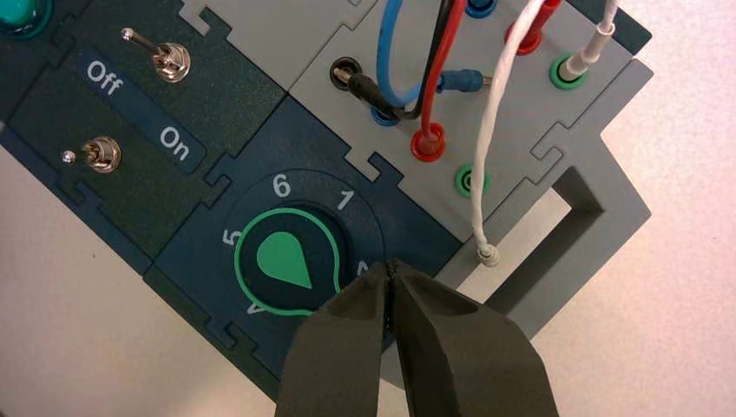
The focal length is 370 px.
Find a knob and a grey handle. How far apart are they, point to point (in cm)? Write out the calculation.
Knob: pixel (287, 261), depth ≈ 14.2 cm
Grey handle: pixel (565, 235), depth ≈ 15.8 cm
Gap in the image plane ≈ 11.6 cm
Depth gap = 15.8 - 14.2 = 1.6 cm
Total distance = √(gap in the image plane² + depth gap²) = √(11.6² + 1.6²) = 11.7 cm
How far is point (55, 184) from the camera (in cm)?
17.3
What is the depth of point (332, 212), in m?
0.158
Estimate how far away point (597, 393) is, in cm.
23.3
